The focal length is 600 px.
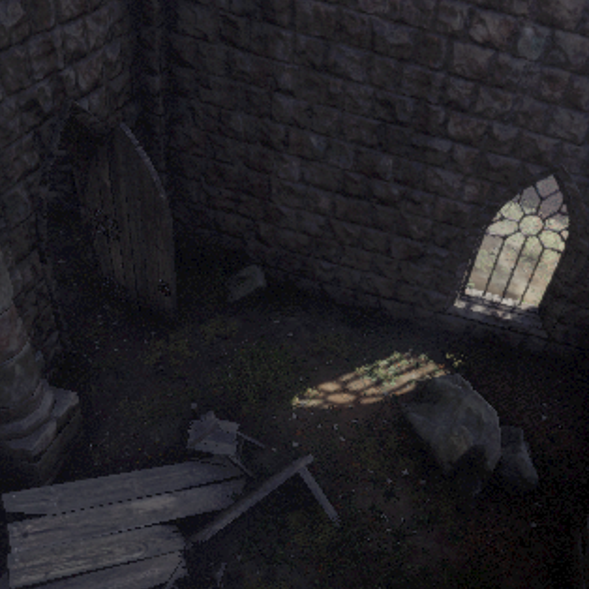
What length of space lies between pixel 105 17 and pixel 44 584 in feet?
22.8

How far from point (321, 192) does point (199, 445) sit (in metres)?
4.65

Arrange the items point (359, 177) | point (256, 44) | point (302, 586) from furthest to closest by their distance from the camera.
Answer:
point (359, 177), point (256, 44), point (302, 586)

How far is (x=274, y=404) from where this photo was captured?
9476 mm

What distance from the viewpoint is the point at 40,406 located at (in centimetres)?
817

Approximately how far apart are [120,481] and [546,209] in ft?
42.5

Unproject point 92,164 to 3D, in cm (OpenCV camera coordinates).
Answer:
(-278, -184, 958)

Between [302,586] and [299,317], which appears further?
[299,317]

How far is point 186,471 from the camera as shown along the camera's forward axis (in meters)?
8.36

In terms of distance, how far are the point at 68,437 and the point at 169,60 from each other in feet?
18.8

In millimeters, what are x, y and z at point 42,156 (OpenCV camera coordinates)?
(-2941, -1634, 8188)

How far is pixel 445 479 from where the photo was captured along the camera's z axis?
28.8 feet

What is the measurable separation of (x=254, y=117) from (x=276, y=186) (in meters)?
1.20

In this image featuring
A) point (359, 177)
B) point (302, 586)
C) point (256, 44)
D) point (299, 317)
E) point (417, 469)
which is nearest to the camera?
point (302, 586)

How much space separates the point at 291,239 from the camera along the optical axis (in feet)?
36.9

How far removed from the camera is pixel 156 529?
765 cm

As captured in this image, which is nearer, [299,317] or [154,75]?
[154,75]

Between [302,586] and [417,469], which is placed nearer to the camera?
[302,586]

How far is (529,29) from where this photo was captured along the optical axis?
8.01 metres

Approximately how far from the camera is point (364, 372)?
1052cm

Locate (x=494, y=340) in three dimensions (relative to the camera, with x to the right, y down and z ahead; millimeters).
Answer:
(3927, 908, 11207)

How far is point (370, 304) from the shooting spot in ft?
37.9

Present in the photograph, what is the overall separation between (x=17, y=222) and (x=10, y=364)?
175cm
